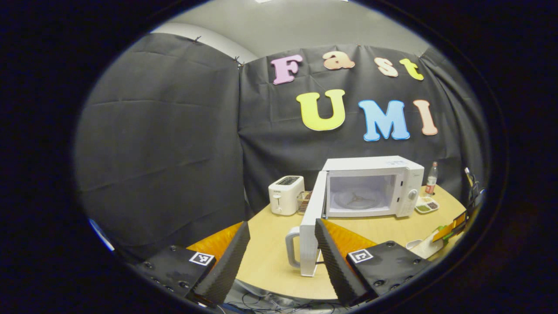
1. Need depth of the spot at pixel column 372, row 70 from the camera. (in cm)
65.5 cm
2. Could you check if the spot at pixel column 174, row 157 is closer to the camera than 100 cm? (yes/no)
Yes
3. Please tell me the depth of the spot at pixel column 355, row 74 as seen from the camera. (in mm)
727 mm
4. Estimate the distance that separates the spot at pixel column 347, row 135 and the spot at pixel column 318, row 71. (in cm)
60.9 cm
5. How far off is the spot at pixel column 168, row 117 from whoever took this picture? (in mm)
573 mm
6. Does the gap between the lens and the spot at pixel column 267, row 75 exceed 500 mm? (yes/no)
Yes
